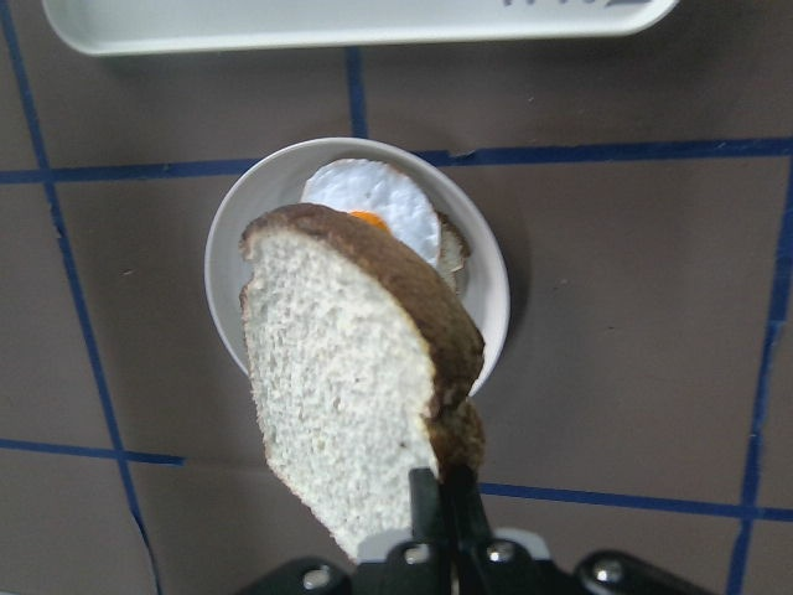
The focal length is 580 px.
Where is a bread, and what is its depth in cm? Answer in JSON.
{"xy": [364, 347], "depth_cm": 15.2}
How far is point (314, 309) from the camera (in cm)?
16.5
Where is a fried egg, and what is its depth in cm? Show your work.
Location: (367, 189)
Edges: (318, 170), (440, 230)
Size in pixels = √((440 - 318)² + (230 - 170)²) = 136 px
Physical size ≈ 8.1 cm
Distance from the camera = focal length × physical size / size in pixels = 580 × 8.1 / 136 = 34.5 cm
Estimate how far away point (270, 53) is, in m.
0.351
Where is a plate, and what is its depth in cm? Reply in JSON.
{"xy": [270, 185], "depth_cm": 36.0}
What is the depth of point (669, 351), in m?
0.356
